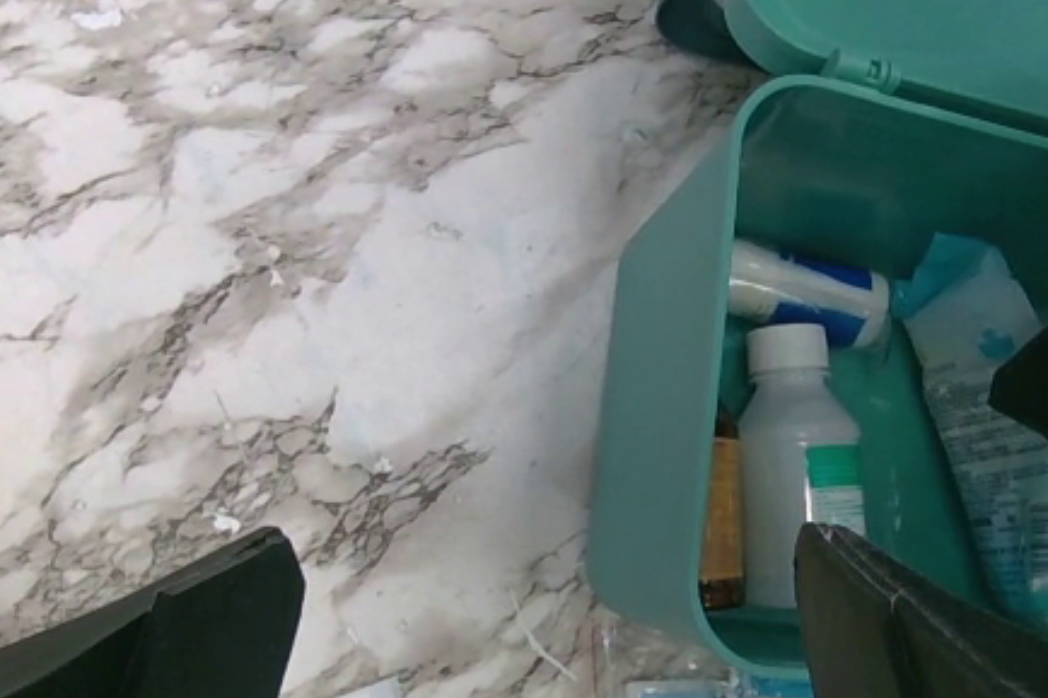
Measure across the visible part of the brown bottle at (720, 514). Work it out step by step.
True span ≈ 6.9 cm
Opposite edges: (720, 406), (720, 607)
Apparent span = 607 − 406 = 201 px
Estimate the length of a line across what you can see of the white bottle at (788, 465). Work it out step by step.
True span ≈ 4.0 cm
Opposite edges: (741, 468), (857, 463)
Apparent span = √((857 − 741)² + (468 − 463)²) = 116 px
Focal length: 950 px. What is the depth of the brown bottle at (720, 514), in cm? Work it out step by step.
Distance from the camera = focal length × true span ÷ apparent span = 950 × 6.9 ÷ 201 = 32.6 cm
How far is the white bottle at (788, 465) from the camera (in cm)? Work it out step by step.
Distance from the camera = focal length × true span ÷ apparent span = 950 × 4.0 ÷ 116 = 32.8 cm
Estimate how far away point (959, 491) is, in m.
0.366
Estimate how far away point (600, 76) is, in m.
0.370
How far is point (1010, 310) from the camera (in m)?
0.327
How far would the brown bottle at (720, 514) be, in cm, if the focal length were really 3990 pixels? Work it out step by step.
Distance from the camera = focal length × true span ÷ apparent span = 3990 × 6.9 ÷ 201 = 137.0 cm
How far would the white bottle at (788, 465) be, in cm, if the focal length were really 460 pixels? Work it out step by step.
Distance from the camera = focal length × true span ÷ apparent span = 460 × 4.0 ÷ 116 = 15.9 cm
